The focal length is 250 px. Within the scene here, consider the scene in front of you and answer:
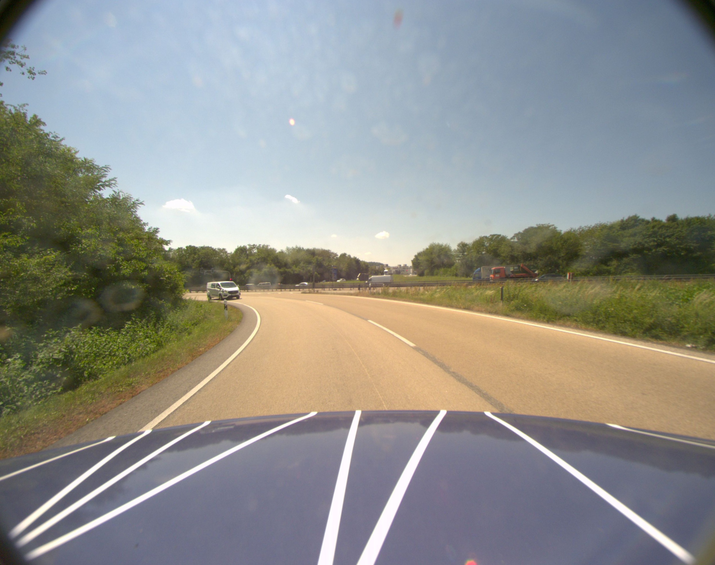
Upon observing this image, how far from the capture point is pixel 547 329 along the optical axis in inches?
277

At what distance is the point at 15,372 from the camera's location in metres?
4.50

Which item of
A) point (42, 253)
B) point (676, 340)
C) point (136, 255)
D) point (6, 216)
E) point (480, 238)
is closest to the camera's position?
point (676, 340)

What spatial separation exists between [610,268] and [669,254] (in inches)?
332

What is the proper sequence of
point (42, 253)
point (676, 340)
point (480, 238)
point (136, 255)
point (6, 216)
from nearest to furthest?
point (676, 340)
point (6, 216)
point (42, 253)
point (136, 255)
point (480, 238)

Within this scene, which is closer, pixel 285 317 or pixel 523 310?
pixel 523 310

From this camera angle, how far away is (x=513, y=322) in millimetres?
8102

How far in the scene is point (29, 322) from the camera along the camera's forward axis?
6220mm

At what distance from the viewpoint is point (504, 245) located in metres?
73.4

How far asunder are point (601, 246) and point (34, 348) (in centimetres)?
8157

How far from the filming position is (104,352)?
620cm

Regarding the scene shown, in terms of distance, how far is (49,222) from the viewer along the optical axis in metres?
7.49

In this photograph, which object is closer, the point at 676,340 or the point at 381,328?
the point at 676,340

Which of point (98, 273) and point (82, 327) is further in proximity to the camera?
point (98, 273)

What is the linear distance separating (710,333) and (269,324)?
11.9 meters

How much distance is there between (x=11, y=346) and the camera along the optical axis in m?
5.13

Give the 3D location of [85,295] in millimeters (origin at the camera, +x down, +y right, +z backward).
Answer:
(276, -7626, -7011)

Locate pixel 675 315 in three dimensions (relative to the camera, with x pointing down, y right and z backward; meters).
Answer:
(0.71, 7.54, -5.97)

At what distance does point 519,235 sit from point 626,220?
22003 mm

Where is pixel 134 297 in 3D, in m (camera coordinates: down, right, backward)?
(0.44, -7.92, -8.87)

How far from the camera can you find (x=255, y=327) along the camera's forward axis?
10445mm

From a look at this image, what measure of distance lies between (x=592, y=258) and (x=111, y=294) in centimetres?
8235

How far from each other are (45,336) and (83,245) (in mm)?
2891
